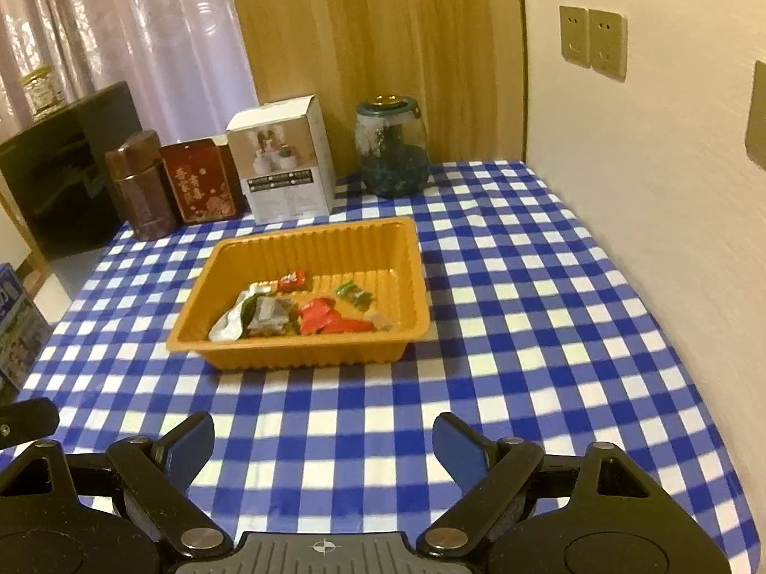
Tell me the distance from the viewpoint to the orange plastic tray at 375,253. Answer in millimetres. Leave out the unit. 538
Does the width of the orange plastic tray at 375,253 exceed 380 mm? No
